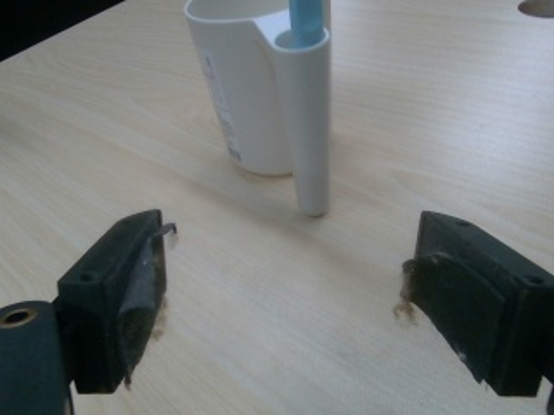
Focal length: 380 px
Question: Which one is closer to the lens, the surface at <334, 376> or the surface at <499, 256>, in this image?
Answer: the surface at <499, 256>

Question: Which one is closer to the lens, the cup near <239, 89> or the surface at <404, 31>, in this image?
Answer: the cup near <239, 89>

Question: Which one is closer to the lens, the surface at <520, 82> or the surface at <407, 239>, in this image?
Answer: the surface at <407, 239>

